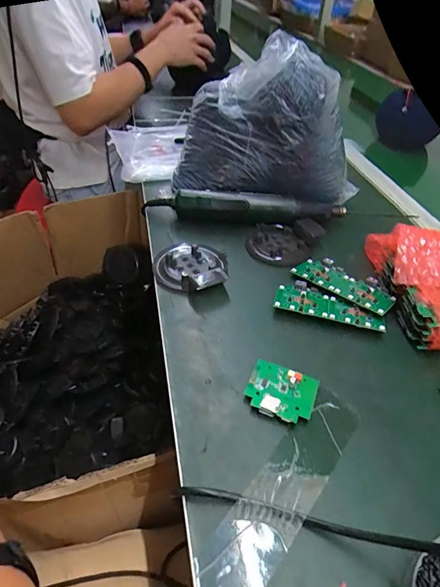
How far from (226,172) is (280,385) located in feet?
1.143

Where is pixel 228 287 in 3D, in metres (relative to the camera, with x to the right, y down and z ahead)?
(0.010, -0.007, 0.462)

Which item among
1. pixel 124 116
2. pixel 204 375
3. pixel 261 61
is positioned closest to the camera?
pixel 204 375

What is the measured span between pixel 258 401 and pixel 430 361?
7.32 inches

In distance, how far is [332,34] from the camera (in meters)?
1.769

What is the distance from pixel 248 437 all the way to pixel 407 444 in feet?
0.447

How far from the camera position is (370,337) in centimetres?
40.7

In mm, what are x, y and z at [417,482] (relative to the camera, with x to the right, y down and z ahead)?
(156, 149, 304)

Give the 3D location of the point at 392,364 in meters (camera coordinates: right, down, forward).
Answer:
(0.172, 0.071, 0.384)

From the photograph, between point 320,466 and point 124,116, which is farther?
point 124,116

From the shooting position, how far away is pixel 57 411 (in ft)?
2.543

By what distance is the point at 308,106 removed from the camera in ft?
1.695

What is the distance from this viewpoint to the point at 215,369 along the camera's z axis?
36.8 centimetres

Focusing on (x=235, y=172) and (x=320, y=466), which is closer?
(x=320, y=466)

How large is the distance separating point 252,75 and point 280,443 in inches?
18.86

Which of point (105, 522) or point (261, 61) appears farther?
point (261, 61)

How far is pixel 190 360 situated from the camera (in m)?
0.374

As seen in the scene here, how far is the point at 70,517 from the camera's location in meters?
0.429

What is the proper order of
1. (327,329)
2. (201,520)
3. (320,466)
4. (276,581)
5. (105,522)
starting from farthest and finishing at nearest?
(105,522)
(327,329)
(320,466)
(201,520)
(276,581)

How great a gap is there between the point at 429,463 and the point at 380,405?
58 millimetres

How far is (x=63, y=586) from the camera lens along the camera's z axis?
0.366 metres

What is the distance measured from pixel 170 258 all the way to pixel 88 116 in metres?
0.571

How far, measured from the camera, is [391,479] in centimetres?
30.3
